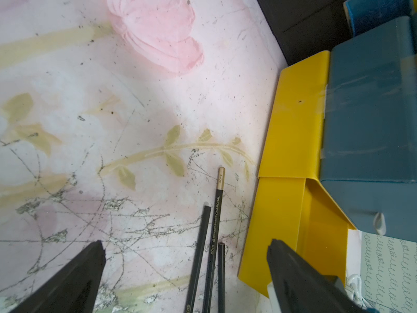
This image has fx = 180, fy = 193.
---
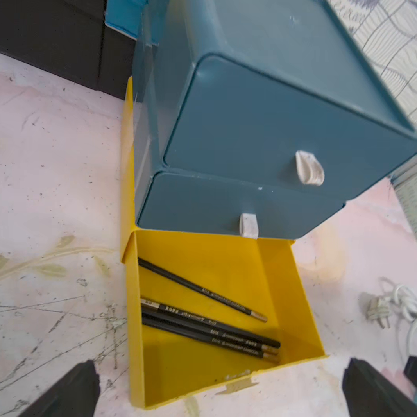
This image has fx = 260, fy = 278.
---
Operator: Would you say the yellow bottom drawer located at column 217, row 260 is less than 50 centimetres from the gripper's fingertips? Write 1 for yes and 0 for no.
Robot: 1
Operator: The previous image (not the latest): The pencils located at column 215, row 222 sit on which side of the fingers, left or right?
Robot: right
